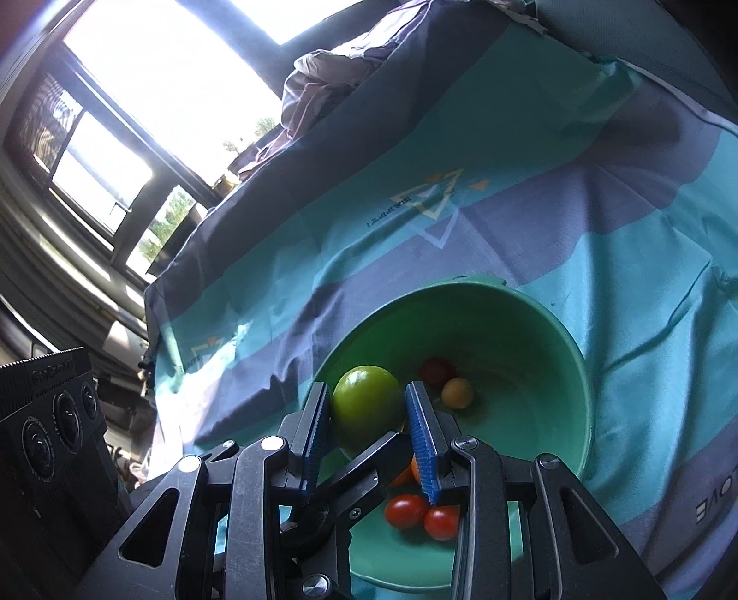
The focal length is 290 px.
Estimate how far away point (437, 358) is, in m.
0.239
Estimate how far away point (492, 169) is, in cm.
37.7
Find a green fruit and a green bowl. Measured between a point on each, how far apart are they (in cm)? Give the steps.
Green fruit: at (367, 405), depth ≈ 11.0 cm
Green bowl: at (524, 365), depth ≈ 18.4 cm
Offset across the image ≈ 11.4 cm
Depth offset = 18.4 - 11.0 = 7.4 cm
Total distance = √(offset across the image² + depth offset²) = √(11.4² + 7.4²) = 13.6 cm
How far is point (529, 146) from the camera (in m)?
0.343
